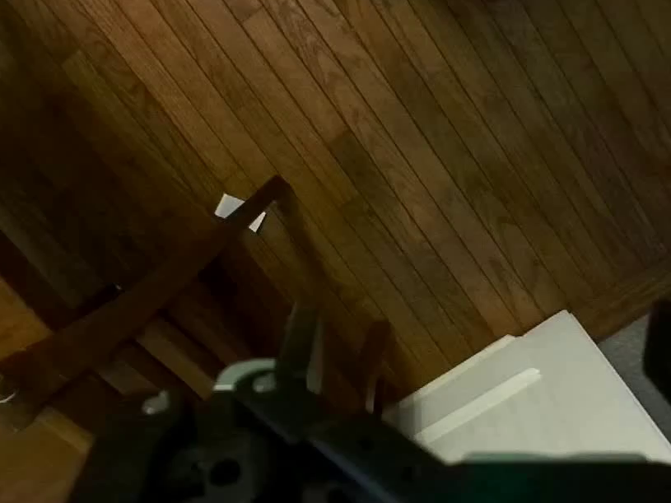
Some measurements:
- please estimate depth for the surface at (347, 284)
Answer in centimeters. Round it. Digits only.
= 130
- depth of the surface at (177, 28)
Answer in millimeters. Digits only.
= 1197
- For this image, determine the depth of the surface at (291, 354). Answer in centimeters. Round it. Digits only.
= 13
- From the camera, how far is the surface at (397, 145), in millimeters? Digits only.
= 1211
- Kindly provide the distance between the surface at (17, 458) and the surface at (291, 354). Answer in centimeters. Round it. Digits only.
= 54
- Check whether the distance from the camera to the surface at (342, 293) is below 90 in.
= Yes.
